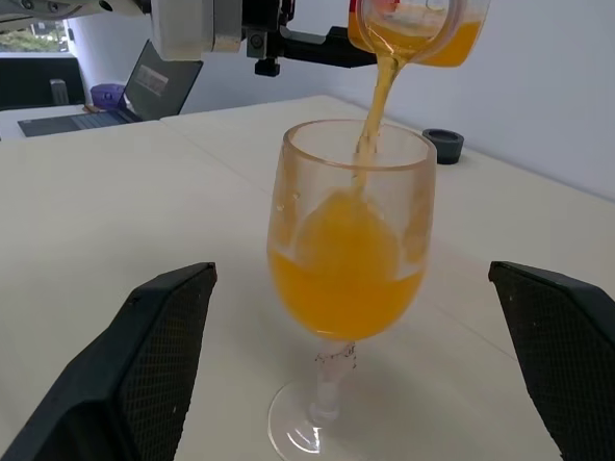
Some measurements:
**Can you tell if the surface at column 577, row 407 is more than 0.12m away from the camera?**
nope

